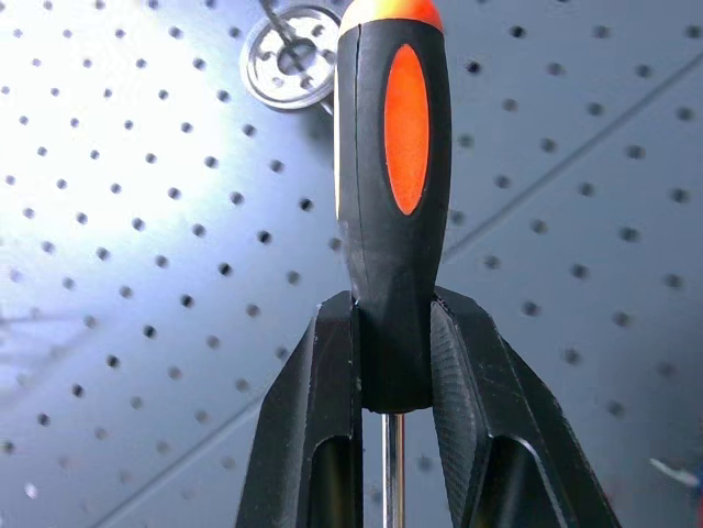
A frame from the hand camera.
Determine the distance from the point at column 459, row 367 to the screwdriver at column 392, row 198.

3.5 cm

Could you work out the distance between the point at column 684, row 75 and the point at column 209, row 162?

25.1 cm

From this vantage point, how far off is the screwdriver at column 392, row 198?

8.6 cm

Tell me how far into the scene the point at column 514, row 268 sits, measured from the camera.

21.2 cm

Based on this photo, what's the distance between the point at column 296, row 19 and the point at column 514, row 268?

17.3 cm

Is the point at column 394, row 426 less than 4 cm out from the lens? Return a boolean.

false

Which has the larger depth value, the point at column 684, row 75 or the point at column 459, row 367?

the point at column 684, row 75

